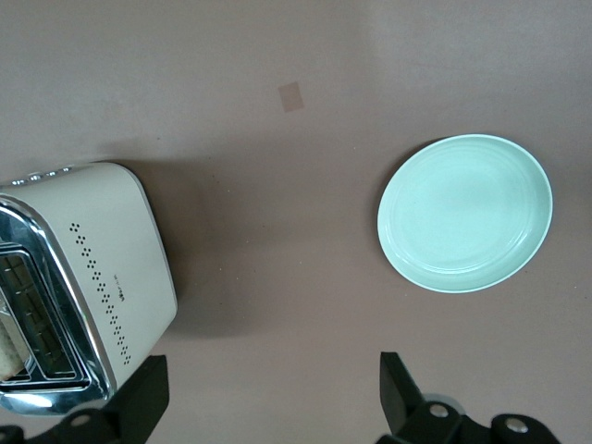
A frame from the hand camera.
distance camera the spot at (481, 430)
0.102 meters
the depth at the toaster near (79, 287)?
0.334 meters
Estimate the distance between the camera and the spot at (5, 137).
0.471 meters
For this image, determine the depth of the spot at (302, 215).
0.467 meters
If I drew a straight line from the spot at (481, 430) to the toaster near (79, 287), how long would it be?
0.348 meters
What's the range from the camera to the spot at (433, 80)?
0.393 meters
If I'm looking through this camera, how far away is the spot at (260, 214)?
0.472 meters
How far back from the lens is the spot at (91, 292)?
0.348 meters
